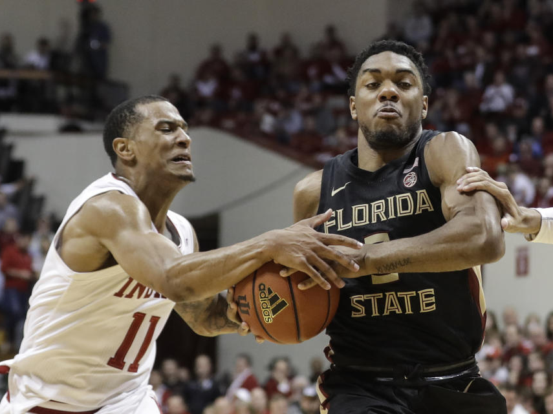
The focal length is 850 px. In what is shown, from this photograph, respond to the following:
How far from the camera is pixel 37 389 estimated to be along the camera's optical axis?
4041mm

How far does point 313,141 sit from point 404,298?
11449 millimetres

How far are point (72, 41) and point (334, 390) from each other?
16871mm

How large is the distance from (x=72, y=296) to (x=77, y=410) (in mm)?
546

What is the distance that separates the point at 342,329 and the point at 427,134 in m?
0.97

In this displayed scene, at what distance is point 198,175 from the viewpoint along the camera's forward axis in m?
15.3

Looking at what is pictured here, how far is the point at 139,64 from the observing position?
20.0 metres

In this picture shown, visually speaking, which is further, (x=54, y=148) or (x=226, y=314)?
(x=54, y=148)

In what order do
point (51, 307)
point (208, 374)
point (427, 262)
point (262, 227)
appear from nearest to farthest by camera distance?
point (427, 262)
point (51, 307)
point (208, 374)
point (262, 227)

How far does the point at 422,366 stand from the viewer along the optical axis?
3639 mm

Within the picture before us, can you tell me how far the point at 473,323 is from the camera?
371cm

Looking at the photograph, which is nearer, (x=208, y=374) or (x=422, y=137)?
(x=422, y=137)

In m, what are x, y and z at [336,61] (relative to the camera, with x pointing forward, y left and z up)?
(18.04, -1.27, 3.09)

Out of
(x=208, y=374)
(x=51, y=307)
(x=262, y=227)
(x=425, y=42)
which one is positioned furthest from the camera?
(x=425, y=42)

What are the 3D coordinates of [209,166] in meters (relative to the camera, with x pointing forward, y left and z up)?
(15.39, 1.20, 0.72)

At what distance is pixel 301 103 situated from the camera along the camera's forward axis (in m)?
16.6

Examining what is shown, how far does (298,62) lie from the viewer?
18.6m

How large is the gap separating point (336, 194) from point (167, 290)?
0.91 meters

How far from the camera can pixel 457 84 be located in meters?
15.1

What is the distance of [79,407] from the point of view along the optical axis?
160 inches

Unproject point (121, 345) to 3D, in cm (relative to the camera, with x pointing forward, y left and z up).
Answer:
(414, 75, -67)

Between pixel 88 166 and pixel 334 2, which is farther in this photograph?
pixel 334 2

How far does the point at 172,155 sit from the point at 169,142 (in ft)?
0.25
